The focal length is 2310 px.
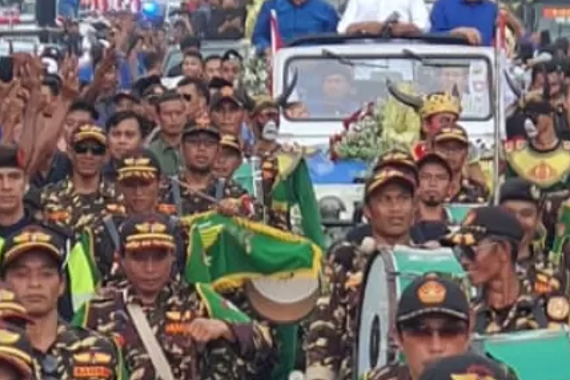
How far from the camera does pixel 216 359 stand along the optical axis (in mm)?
9679

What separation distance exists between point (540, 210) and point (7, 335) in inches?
278

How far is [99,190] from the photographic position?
12.4 m

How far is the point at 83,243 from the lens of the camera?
10.9 meters

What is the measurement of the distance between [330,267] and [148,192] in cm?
173

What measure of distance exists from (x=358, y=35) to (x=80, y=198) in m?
5.04

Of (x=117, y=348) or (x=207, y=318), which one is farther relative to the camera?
(x=207, y=318)

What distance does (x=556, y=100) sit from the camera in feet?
63.4

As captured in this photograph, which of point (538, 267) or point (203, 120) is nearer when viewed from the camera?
point (538, 267)

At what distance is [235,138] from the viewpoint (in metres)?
14.9

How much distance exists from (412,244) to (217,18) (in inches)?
809

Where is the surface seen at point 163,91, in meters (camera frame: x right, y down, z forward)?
(-0.87, -0.71, 16.55)

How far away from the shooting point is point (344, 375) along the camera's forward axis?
366 inches

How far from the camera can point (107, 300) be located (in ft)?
29.3

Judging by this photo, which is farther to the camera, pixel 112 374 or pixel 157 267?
pixel 157 267

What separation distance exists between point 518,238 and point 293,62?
339 inches

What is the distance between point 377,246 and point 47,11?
26468 millimetres

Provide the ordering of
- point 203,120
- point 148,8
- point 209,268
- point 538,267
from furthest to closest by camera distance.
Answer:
point 148,8, point 203,120, point 209,268, point 538,267

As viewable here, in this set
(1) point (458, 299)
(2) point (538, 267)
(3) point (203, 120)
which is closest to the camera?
(1) point (458, 299)

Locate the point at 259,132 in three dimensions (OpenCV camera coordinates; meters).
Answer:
(-0.20, -0.43, 17.37)

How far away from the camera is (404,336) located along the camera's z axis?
21.8 ft

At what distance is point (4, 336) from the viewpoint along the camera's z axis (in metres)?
5.38

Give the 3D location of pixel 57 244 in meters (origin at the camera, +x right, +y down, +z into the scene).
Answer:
(-0.77, 0.19, 7.88)
